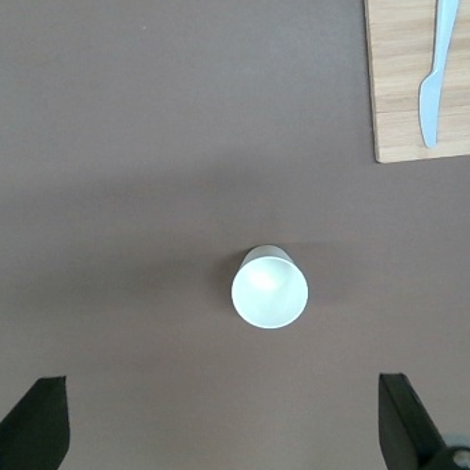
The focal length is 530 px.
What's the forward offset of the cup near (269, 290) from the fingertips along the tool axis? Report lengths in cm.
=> 37.7
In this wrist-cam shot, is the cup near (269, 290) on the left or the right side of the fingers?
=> right
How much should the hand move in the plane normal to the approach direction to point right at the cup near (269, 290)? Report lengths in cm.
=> right by 2.6, down by 8.8
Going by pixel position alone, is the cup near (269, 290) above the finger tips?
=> yes
